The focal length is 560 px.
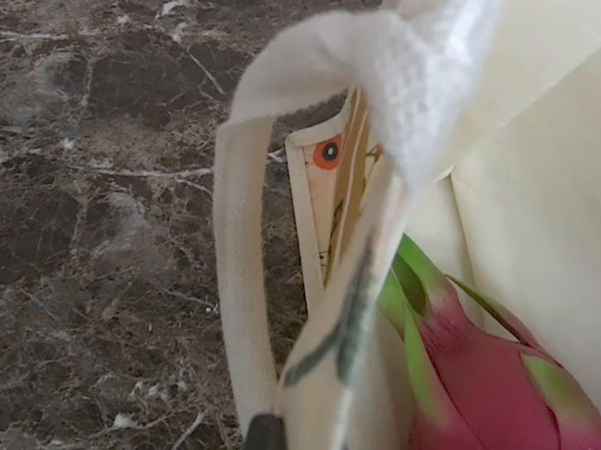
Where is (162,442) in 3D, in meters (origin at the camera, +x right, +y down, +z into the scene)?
(-0.071, 0.100, 0.302)

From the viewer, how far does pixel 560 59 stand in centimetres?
17.2

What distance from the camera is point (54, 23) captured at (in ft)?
1.277

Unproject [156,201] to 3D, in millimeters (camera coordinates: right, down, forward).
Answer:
(-90, -16, 349)

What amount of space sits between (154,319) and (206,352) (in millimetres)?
34

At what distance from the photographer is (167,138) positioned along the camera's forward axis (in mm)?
366

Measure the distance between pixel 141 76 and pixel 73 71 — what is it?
47 mm

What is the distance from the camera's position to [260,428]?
8.9 cm

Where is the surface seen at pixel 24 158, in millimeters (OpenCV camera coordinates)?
(-175, -41, 348)

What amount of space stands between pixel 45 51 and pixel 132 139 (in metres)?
0.095

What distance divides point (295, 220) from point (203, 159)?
7.1 centimetres

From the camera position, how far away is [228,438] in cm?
30.7

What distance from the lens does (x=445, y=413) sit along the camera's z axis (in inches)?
9.57

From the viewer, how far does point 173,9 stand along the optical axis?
1.336 ft

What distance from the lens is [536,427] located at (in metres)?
0.231

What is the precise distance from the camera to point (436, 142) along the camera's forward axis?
0.234 feet
